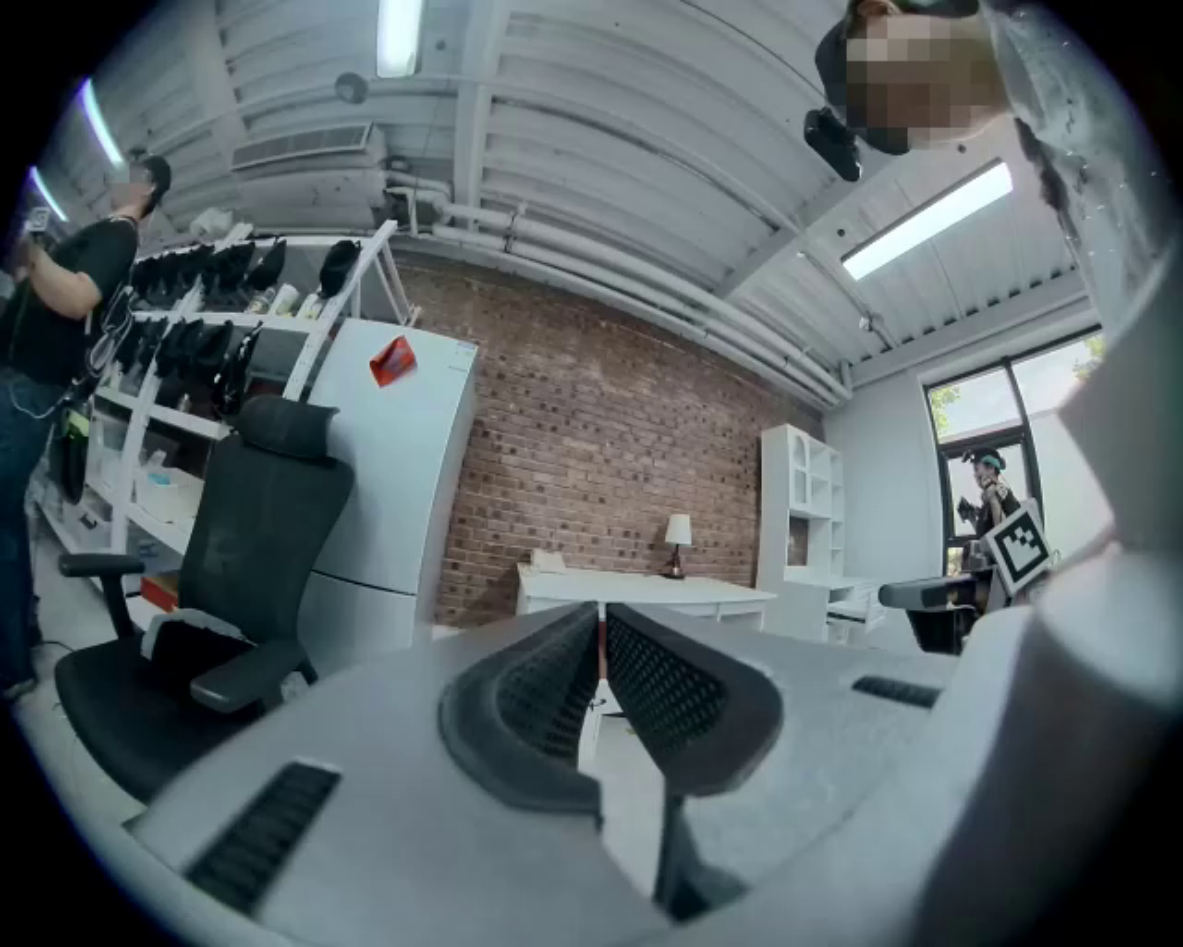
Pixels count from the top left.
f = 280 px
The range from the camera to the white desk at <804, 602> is 1427 millimetres.
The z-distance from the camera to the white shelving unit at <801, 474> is 1845 millimetres.
